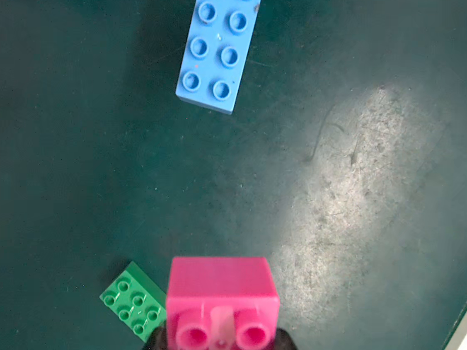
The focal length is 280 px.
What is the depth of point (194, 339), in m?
0.079
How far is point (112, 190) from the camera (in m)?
0.228
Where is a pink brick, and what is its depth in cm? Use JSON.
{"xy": [221, 304], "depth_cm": 7.6}
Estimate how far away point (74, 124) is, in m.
0.221
